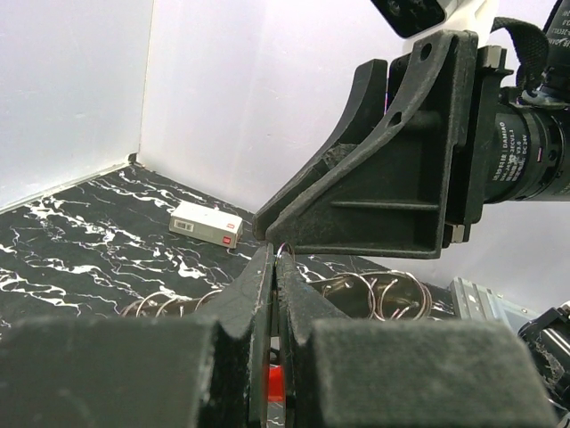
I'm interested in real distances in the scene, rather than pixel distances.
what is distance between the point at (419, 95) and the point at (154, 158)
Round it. 0.75m
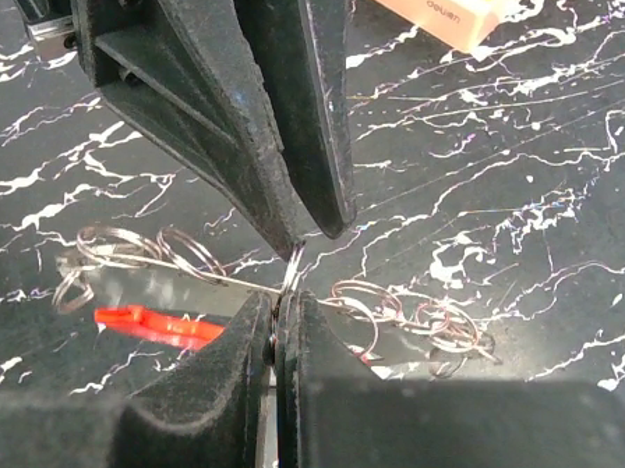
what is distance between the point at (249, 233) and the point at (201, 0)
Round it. 0.27m
